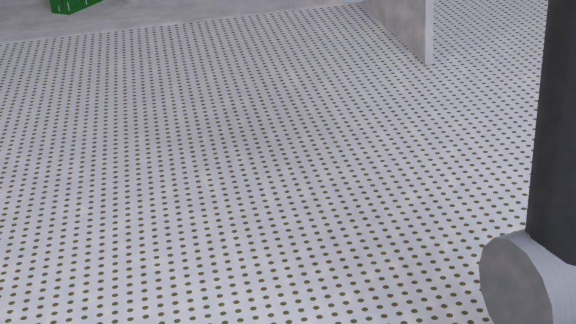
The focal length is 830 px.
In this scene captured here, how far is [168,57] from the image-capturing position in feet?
5.13

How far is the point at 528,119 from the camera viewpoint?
1216 mm

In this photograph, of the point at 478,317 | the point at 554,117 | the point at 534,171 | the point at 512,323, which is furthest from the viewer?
the point at 478,317

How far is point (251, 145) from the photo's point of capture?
1.20m

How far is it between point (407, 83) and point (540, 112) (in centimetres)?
81.3

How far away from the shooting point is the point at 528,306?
1.979ft

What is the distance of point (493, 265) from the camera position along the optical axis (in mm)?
636

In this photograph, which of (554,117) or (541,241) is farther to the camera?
(541,241)

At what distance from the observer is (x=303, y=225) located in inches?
39.03

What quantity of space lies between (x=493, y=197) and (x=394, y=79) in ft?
1.38

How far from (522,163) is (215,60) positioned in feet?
2.12

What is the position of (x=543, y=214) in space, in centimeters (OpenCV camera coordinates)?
(18.0, 3.7, 58.7)

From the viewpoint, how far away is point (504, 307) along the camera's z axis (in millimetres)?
634

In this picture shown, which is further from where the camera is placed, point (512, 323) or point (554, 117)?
point (512, 323)

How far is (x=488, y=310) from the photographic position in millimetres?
659

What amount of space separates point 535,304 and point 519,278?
22 mm

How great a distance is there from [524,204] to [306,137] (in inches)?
13.43

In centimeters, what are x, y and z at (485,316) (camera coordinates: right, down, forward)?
(19.3, 15.1, 81.6)

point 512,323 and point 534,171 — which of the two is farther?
point 512,323

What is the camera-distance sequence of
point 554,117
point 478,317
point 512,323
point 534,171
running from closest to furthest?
point 554,117 → point 534,171 → point 512,323 → point 478,317

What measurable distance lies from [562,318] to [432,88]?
2.627 feet

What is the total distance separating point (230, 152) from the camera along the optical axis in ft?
3.88

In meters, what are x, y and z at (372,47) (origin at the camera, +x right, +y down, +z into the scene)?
(0.156, -0.212, 1.543)
